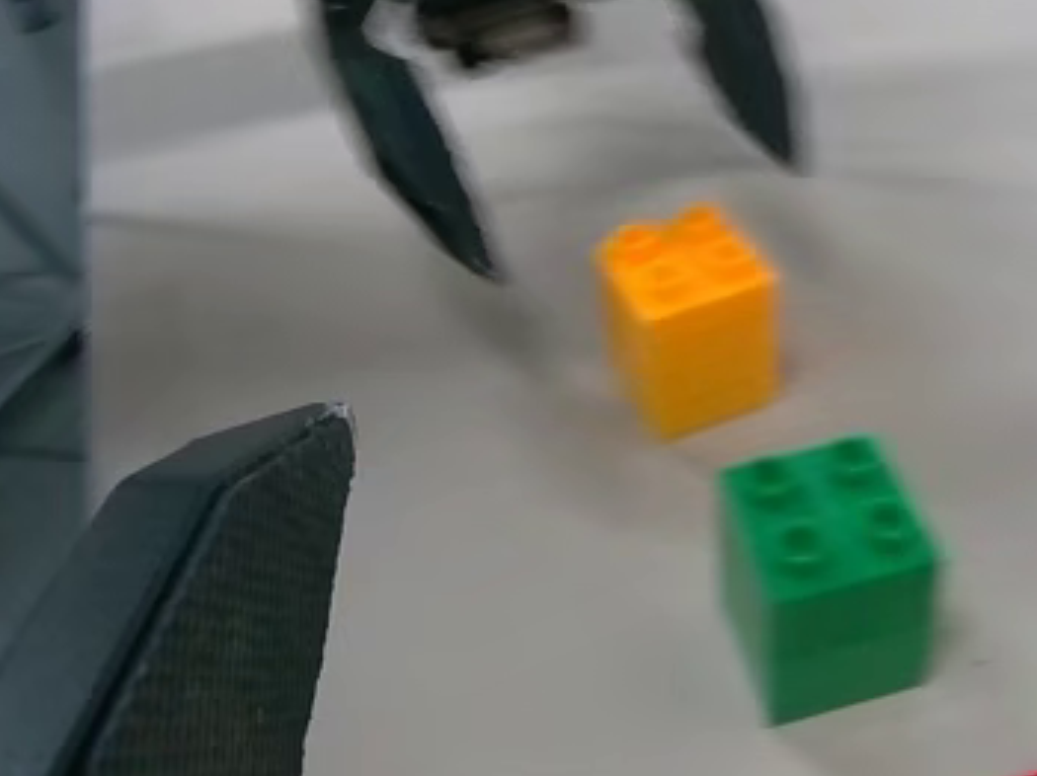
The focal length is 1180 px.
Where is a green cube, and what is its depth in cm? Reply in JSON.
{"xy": [828, 555], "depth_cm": 18.5}
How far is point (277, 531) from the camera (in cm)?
8.1
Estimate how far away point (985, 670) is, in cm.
21.0
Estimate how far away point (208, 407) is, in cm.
27.3
